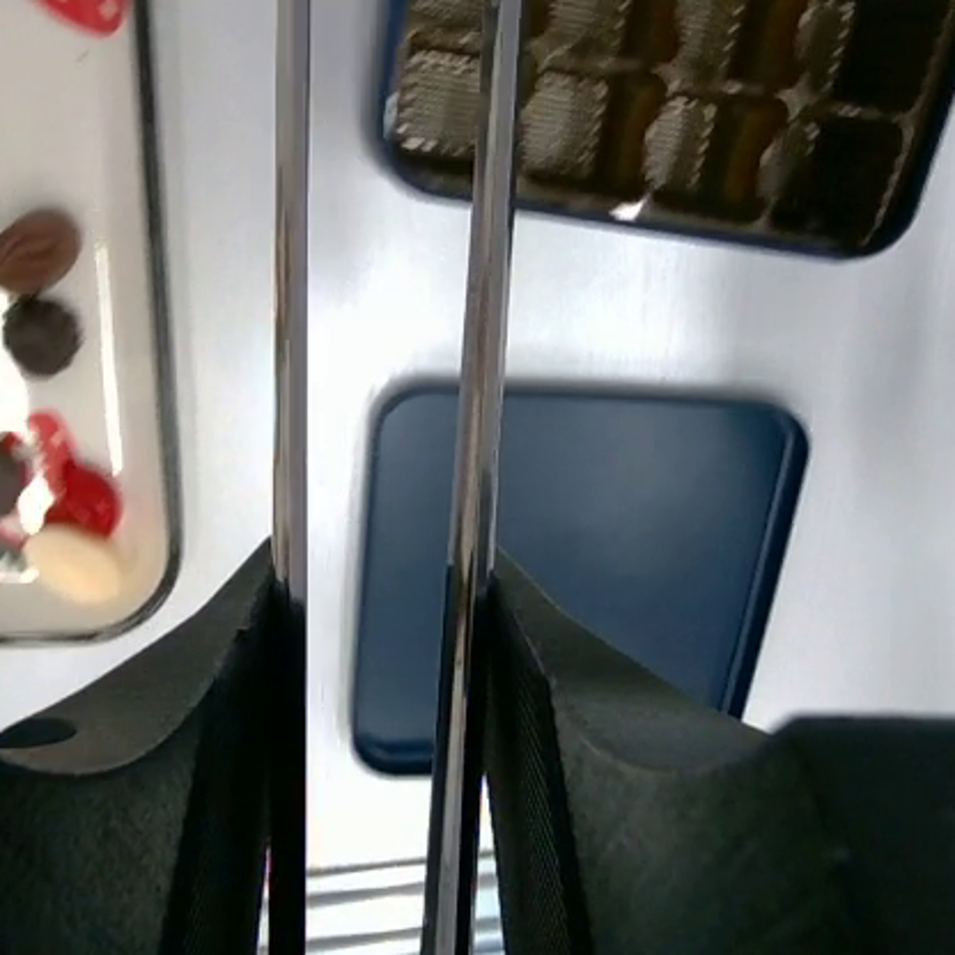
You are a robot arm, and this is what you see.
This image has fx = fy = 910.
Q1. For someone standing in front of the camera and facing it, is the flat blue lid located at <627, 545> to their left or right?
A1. left

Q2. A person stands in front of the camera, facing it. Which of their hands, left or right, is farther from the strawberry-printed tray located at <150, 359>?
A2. left

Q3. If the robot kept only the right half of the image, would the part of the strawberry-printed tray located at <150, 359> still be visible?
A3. no

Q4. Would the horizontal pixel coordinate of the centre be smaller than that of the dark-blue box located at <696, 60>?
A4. yes

